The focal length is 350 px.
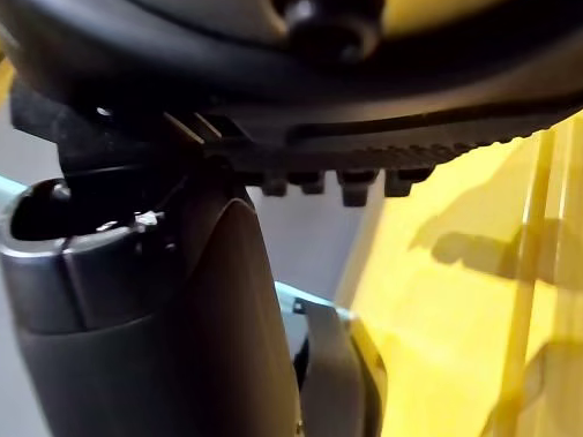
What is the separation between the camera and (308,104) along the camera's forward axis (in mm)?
57

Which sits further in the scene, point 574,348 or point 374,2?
point 574,348

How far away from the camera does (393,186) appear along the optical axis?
3.94 inches

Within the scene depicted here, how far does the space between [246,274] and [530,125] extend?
0.209ft

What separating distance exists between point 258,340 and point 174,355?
0.022 m

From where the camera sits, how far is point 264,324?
0.258 ft

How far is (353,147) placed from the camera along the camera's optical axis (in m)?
0.074

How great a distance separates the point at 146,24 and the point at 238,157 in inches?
1.27

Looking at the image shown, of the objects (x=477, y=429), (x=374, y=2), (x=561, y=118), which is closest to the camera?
(x=374, y=2)

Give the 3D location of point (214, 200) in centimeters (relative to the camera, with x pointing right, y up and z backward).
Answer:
(-1.5, 0.3, -6.7)

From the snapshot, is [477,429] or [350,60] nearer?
[350,60]

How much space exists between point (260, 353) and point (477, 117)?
6.4 cm

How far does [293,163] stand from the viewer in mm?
82

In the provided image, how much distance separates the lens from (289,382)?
8.8cm

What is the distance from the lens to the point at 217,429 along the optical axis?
0.065 metres

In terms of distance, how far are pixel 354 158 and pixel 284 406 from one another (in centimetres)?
6.1

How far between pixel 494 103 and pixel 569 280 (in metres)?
0.063

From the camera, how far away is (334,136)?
0.069 metres

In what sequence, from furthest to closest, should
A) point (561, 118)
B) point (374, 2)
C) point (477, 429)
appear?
point (477, 429) → point (561, 118) → point (374, 2)

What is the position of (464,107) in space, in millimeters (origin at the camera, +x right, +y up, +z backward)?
(30, 19, -60)

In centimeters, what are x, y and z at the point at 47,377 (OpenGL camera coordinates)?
(-4.0, -2.6, -5.8)

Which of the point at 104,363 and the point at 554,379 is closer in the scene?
the point at 104,363

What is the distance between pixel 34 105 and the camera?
0.065 m
